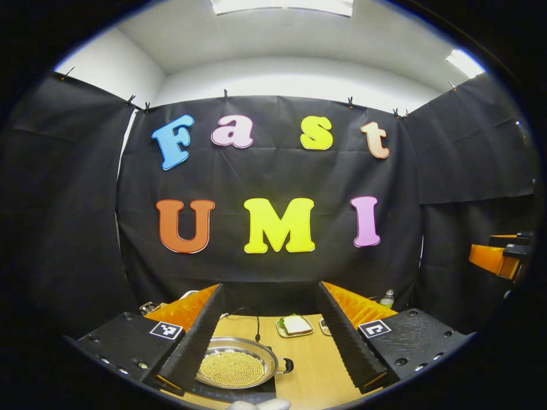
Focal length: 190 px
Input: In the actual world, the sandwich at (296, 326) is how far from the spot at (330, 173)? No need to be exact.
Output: 79 cm
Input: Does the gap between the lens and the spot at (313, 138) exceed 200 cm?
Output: Nope
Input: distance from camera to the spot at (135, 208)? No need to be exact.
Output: 72 cm
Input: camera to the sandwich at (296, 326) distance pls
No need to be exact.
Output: 56 cm
